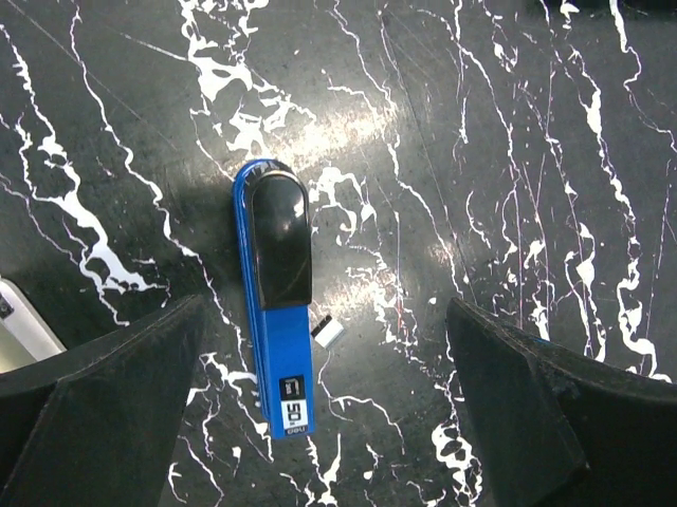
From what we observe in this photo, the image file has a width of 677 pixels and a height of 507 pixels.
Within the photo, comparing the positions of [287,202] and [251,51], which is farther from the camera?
[251,51]

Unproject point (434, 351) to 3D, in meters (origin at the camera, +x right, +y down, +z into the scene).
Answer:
(0.069, 0.063, 0.277)

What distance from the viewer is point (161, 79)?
215 mm

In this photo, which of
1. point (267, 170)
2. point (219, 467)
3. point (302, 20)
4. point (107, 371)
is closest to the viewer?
point (107, 371)

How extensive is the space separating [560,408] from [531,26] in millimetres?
267

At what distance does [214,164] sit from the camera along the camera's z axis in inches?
8.93

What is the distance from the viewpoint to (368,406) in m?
0.27

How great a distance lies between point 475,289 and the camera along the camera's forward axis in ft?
0.91

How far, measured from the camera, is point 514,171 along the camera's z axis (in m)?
0.27

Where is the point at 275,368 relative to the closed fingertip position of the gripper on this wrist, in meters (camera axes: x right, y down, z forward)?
(-0.026, 0.037, 0.057)

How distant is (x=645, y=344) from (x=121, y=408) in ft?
1.23

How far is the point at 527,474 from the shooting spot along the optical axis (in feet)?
0.29

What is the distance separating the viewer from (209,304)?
23.7 centimetres

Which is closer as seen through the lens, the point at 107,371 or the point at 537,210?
the point at 107,371

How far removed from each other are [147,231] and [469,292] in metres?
0.20

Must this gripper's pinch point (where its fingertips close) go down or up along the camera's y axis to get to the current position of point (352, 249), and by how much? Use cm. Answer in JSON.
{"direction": "up", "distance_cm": 2.2}

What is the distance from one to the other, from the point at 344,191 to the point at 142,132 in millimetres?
114

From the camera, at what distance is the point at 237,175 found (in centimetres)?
22.6

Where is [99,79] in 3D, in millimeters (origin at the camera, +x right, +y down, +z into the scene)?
(-117, -90, 208)

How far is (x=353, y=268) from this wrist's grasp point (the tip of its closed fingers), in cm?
10.7

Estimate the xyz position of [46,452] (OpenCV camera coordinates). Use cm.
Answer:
(-4.8, 3.3, 6.9)

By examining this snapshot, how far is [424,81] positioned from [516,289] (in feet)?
0.50

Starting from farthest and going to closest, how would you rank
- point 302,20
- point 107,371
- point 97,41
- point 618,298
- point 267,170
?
point 618,298, point 302,20, point 97,41, point 267,170, point 107,371

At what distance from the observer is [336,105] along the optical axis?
238 millimetres

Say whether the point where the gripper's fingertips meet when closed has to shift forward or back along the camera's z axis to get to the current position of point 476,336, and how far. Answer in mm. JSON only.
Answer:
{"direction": "back", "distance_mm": 30}

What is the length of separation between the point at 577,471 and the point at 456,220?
0.21 meters

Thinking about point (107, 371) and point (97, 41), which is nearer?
point (107, 371)
